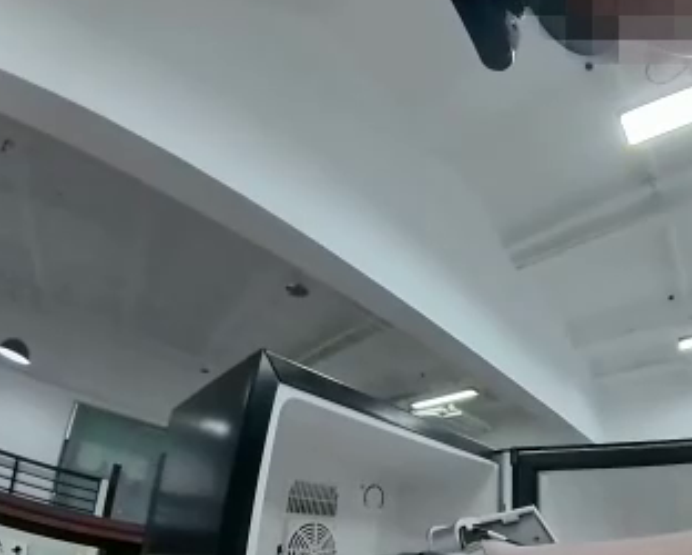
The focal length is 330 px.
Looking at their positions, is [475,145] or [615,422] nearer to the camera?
[475,145]

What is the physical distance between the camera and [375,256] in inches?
67.97

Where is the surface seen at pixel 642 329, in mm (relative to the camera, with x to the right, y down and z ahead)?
(3365, 363, 2949)

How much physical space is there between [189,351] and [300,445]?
4.584 metres

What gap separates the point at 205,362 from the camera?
462.8 centimetres

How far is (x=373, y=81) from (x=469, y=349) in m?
1.928

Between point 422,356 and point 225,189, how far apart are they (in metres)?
3.133

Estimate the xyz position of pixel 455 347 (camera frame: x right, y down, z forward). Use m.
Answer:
(0.667, 0.409, 1.955)

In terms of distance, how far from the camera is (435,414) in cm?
462.4

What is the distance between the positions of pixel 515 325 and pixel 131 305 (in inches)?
157.88

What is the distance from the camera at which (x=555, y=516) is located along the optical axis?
0.307 metres

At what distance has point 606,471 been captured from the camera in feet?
1.002

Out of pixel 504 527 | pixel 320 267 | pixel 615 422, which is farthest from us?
pixel 615 422

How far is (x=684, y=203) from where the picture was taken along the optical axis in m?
1.879

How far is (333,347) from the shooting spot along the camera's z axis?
13.080ft

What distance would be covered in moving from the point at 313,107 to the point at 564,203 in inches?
81.12

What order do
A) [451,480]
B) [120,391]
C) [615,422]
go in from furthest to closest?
[120,391], [615,422], [451,480]

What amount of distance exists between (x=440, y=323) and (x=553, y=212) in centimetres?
168.0

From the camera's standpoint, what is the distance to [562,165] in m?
2.344

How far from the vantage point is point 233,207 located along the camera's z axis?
1.418 m

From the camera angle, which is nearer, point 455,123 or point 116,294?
point 455,123

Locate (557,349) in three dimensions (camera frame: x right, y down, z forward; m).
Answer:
(2.240, 0.658, 3.071)

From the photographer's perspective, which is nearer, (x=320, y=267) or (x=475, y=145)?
(x=320, y=267)
